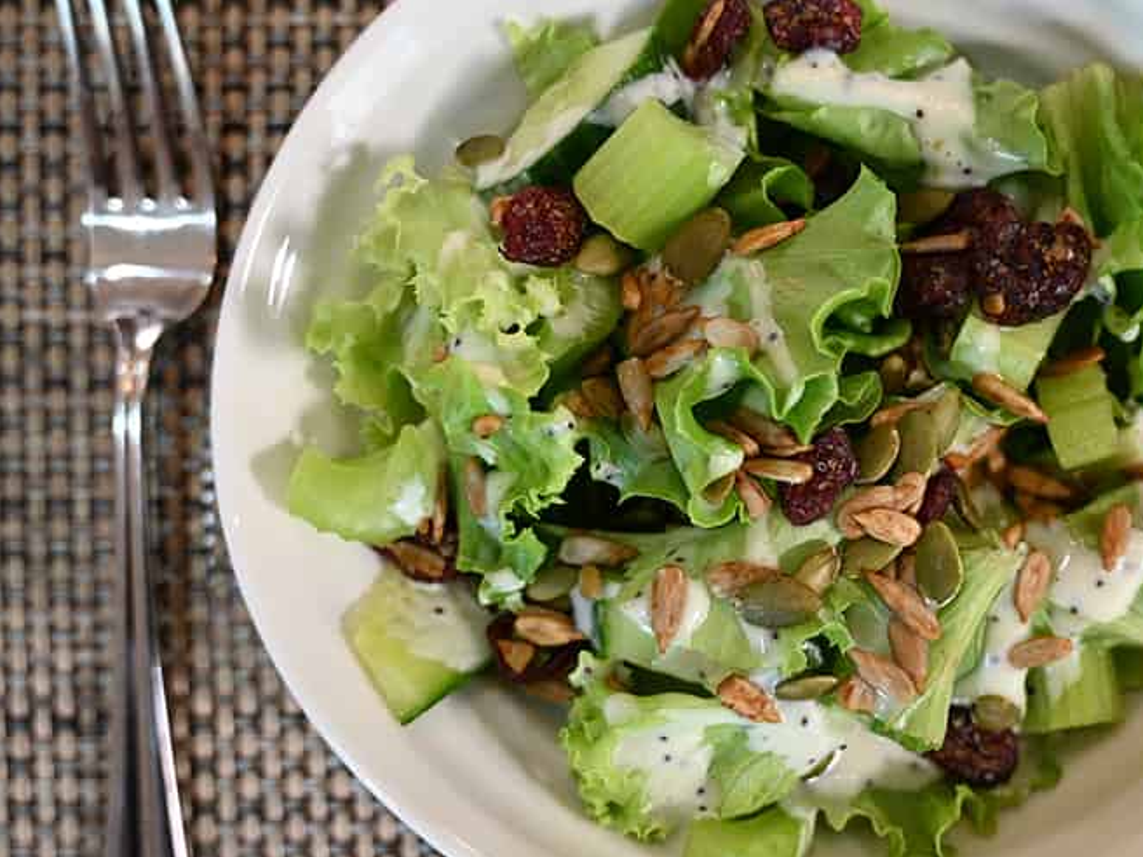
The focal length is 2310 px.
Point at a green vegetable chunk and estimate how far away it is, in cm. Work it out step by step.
Location: (652, 176)
Endpoints: (588, 211), (715, 138)
Size in the image = √((715 − 588)² + (211 − 138)²) = 146 px
Actual size ≈ 2.4 cm
Depth = focal length × actual size ÷ size in the image = 2310 × 2.4 ÷ 146 = 38.0 cm
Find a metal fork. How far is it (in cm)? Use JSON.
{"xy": [136, 305], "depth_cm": 42.1}
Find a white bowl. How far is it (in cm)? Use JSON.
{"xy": [1016, 26], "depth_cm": 40.3}
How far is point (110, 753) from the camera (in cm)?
42.4
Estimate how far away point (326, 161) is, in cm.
38.8
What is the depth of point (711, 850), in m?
0.392
